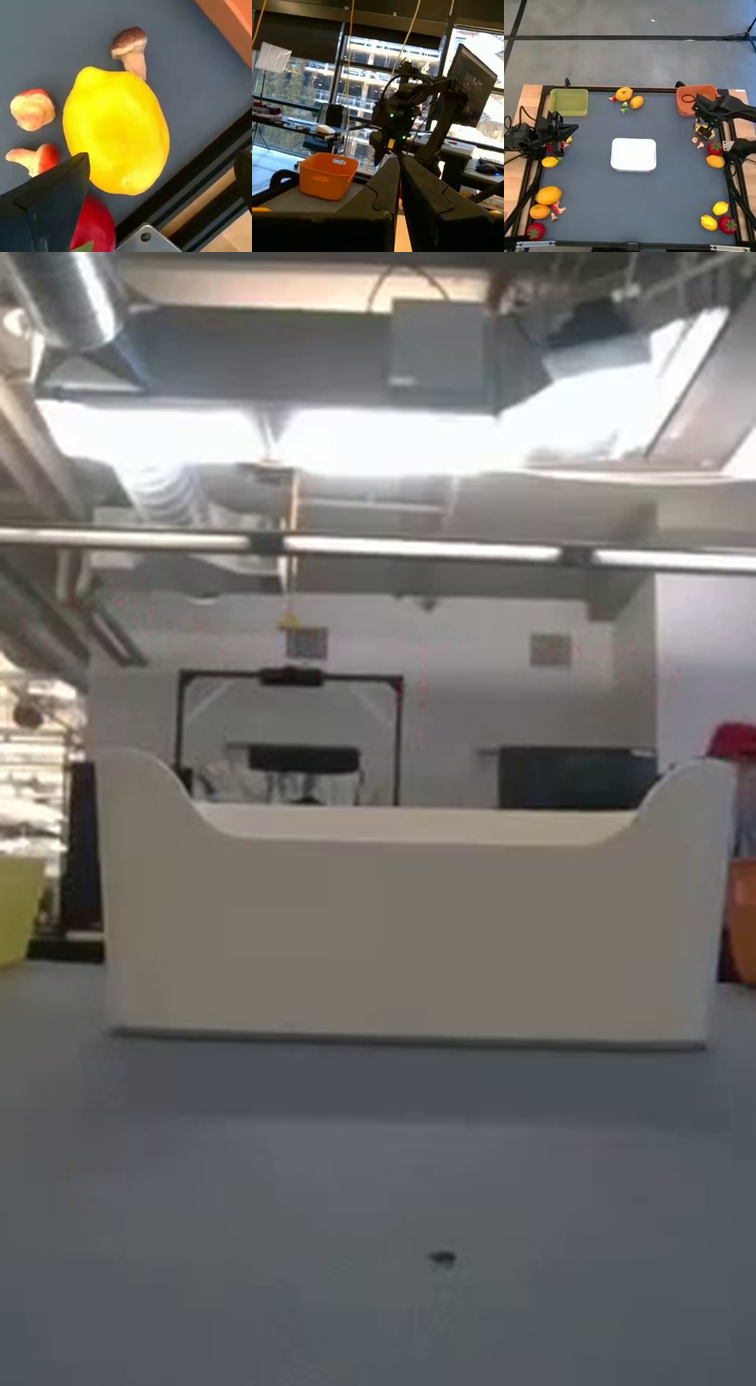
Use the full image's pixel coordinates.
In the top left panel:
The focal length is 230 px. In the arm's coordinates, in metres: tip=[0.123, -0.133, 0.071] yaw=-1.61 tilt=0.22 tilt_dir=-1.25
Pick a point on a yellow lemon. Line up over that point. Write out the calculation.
Yellow lemon: pixel (116, 129)
Where the gripper would land: (146, 145)
Offset right in the image ≈ -0.016 m
Offset up in the image ≈ 0.009 m
Image right, in the arm's axes = (cos(yaw), sin(yaw)) = (cos(-1.61), sin(-1.61)) = (-0.039, -0.999)
Image up, in the arm's axes = (-sin(yaw), cos(yaw)) = (0.999, -0.039)
Move = offset right * image right + offset up * image up = -0.016 * (-0.039, -0.999) + 0.009 * (0.999, -0.039) = (0.010, 0.016) m
Goal = tip + move = (0.123, -0.133) + (0.010, 0.016) = (0.133, -0.117) m
Length of the move = sqrt(0.010^2 + 0.016^2) = 0.019 m
Already lined up (within 0.02 m)? 0.019 < 0.02, so yes
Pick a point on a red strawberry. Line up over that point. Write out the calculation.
Red strawberry: pixel (91, 224)
Where the gripper would land: (146, 145)
Offset right in the image ≈ -0.035 m
Offset up in the image ≈ -0.058 m
Image right, in the arm's axes = (cos(yaw), sin(yaw)) = (cos(-1.61), sin(-1.61)) = (-0.039, -0.999)
Image up, in the arm's axes = (-sin(yaw), cos(yaw)) = (0.999, -0.039)
Move = offset right * image right + offset up * image up = -0.035 * (-0.039, -0.999) + (-0.058) * (0.999, -0.039) = (-0.057, 0.037) m
Goal = tip + move = (0.123, -0.133) + (-0.057, 0.037) = (0.066, -0.096) m
Length of the move = sqrt((-0.057)^2 + 0.037^2) = 0.068 m
Already lined up (within 0.02 m)? 0.068 >= 0.02, so no
